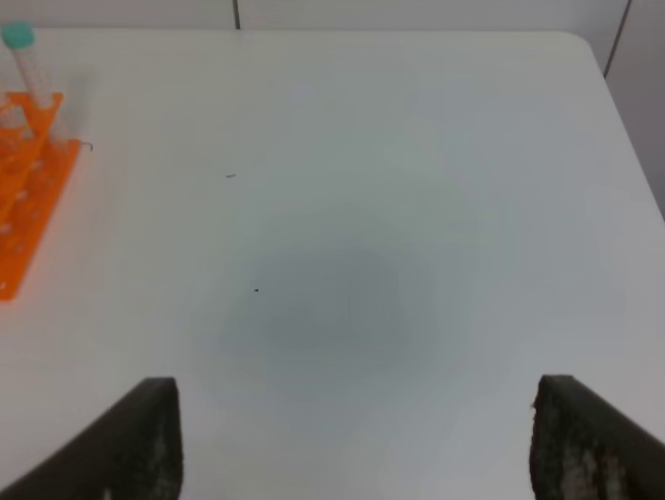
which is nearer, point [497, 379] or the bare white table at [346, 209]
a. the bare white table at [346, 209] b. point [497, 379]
b
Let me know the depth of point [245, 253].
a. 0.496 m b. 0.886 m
a
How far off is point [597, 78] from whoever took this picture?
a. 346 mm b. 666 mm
b
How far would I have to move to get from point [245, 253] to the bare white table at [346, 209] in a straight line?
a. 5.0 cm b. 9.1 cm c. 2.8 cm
b
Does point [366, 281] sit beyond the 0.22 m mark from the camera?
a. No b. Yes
b
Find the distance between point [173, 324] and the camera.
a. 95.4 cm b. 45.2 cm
b
